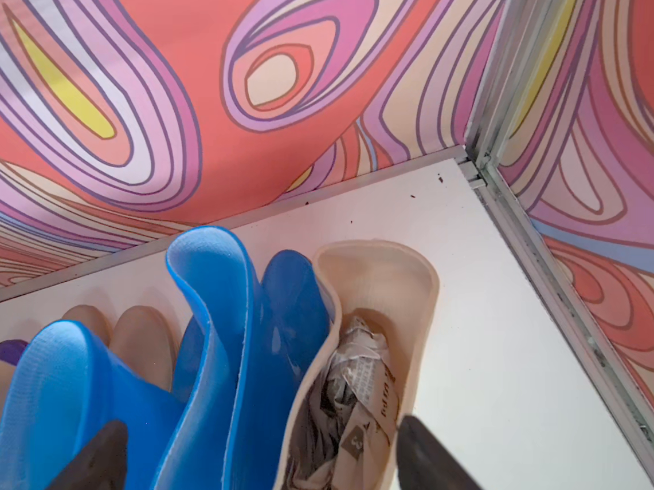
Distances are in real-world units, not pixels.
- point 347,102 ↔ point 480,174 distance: 222 millimeters
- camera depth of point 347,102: 461 millimeters
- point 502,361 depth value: 440 millimeters
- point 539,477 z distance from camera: 397 millimeters
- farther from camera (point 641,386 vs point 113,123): point 641,386
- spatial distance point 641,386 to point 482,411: 169 millimeters
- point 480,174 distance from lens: 567 millimeters
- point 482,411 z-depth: 421 millimeters
